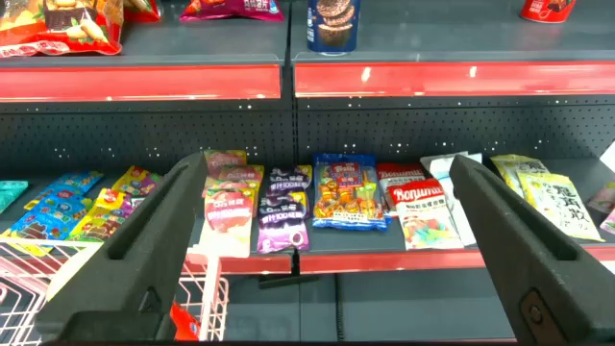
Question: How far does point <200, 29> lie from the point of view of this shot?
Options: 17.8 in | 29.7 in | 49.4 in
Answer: 17.8 in

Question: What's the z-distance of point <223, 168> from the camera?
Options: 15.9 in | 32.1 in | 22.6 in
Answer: 32.1 in

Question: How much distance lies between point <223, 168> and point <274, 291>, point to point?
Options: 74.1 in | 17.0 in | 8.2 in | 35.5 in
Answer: 17.0 in

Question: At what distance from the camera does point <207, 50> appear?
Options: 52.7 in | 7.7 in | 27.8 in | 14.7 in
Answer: 14.7 in

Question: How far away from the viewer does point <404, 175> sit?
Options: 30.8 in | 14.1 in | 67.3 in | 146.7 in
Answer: 30.8 in

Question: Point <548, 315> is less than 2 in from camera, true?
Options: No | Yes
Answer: No

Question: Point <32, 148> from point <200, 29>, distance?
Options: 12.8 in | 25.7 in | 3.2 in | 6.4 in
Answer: 25.7 in

